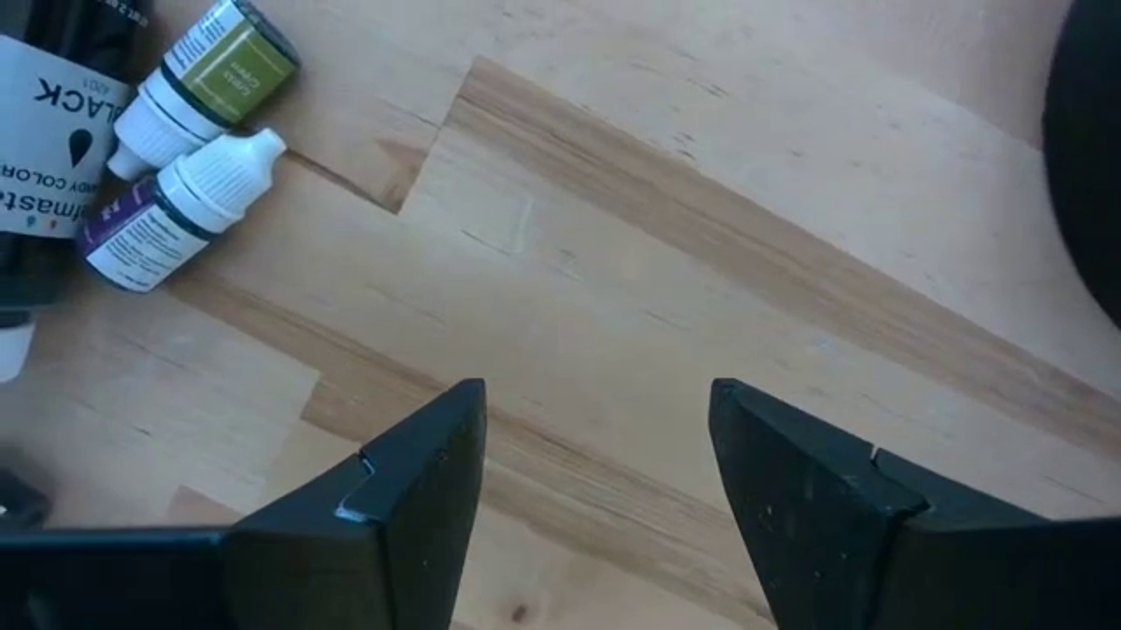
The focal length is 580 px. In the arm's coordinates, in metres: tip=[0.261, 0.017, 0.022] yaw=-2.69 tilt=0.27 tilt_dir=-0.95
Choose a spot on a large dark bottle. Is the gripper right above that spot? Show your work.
Large dark bottle: at (67, 37)
Going straight down, the gripper lands at: (607, 376)
Gap right in the picture ≈ -0.108 m
Gap up in the picture ≈ 0.072 m
Picture right, in the arm's axes = (cos(yaw), sin(yaw)) = (cos(-2.69), sin(-2.69)) = (-0.900, -0.436)
Picture up, in the arm's axes = (-sin(yaw), cos(yaw)) = (0.436, -0.900)
Move = gap right × picture right + gap up × picture up = -0.108 × (-0.900, -0.436) + 0.072 × (0.436, -0.900) = (0.129, -0.018) m
Goal = tip + move = (0.261, 0.017) + (0.129, -0.018) = (0.390, -0.001) m
Distance to move = √(0.129² + (-0.018)²) = 0.130 m
Lined up (within 0.02 m)? 0.130 ≥ 0.02, so no
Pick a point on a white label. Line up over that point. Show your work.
White label: at (63, 102)
Going straight down, the gripper lands at: (607, 376)
Gap right in the picture ≈ -0.111 m
Gap up in the picture ≈ 0.060 m
Picture right, in the arm's axes = (cos(yaw), sin(yaw)) = (cos(-2.69), sin(-2.69)) = (-0.900, -0.436)
Picture up, in the arm's axes = (-sin(yaw), cos(yaw)) = (0.436, -0.900)
Move = gap right × picture right + gap up × picture up = -0.111 × (-0.900, -0.436) + 0.060 × (0.436, -0.900) = (0.126, -0.006) m
Goal = tip + move = (0.261, 0.017) + (0.126, -0.006) = (0.387, 0.011) m
Distance to move = √(0.126² + (-0.006)²) = 0.126 m
Lined up before the move (within 0.02 m)? 0.126 ≥ 0.02, so no
